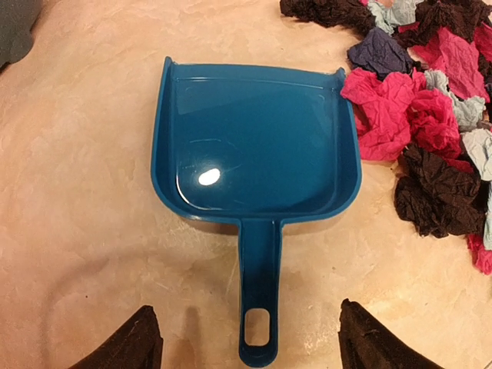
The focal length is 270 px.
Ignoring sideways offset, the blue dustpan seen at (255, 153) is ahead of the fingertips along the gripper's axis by 9.1 cm.
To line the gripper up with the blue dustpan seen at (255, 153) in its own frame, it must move 3.3 cm up.
